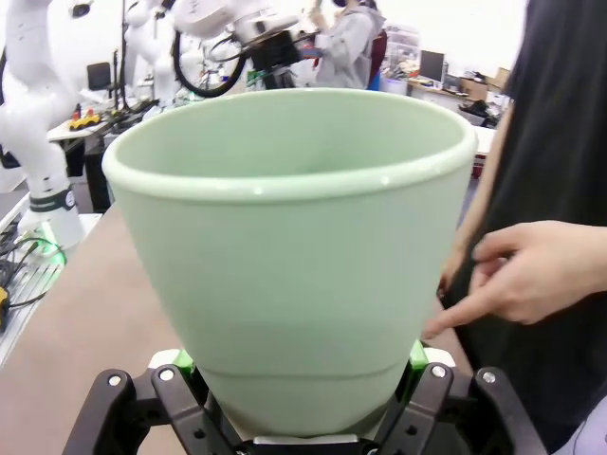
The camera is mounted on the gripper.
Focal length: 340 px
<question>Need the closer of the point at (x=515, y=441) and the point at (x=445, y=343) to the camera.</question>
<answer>The point at (x=515, y=441)</answer>
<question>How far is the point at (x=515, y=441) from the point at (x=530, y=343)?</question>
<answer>0.358 meters</answer>
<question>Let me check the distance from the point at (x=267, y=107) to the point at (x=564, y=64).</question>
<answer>0.371 meters</answer>
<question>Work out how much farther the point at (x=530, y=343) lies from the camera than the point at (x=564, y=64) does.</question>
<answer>0.066 meters</answer>
